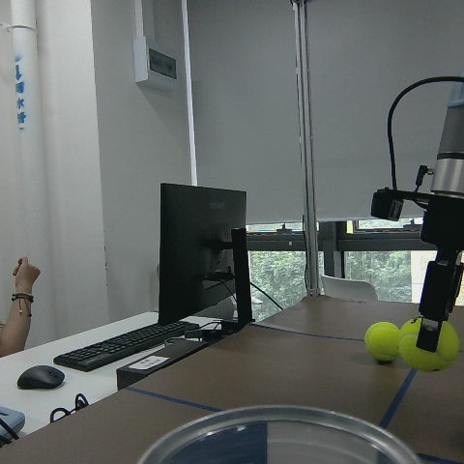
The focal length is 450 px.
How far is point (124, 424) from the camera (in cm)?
60.0
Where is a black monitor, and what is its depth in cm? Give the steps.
Position in the image: (203, 239)
Opposite edges: (205, 188), (205, 307)
Size in the image = 307 − 188 = 119 px
Real size ≈ 31.1 cm
Depth = focal length × real size / size in the image = 450 × 31.1 / 119 = 117.6 cm
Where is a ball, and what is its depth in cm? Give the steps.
Position in the image: (381, 337)
Opposite edges: (382, 322), (382, 361)
Size in the image = 361 − 322 = 39 px
Real size ≈ 6.6 cm
Depth = focal length × real size / size in the image = 450 × 6.6 / 39 = 76.2 cm
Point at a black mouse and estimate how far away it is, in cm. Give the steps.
Position in the image: (45, 377)
Opposite edges: (19, 377), (64, 377)
Size in the image = 64 − 19 = 45 px
Real size ≈ 9.8 cm
Depth = focal length × real size / size in the image = 450 × 9.8 / 45 = 98.0 cm
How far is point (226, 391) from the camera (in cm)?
69.9
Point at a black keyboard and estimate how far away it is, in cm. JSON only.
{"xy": [119, 347], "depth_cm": 124.3}
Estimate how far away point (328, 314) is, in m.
1.16
